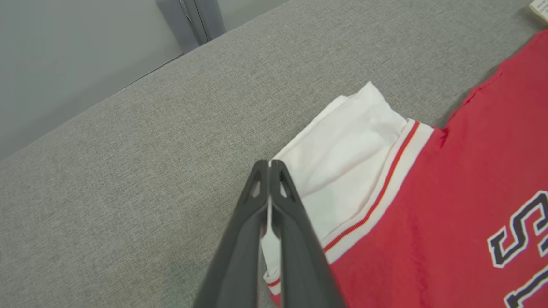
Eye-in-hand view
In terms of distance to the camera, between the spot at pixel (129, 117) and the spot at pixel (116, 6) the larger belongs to the spot at pixel (116, 6).
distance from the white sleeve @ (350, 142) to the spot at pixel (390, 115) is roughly 39 mm
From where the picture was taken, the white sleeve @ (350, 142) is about 179 mm away.
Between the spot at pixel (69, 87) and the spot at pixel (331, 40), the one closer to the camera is the spot at pixel (331, 40).
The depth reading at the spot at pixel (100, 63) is 448 mm.
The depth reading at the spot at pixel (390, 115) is 186 mm.
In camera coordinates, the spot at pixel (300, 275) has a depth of 61 mm.
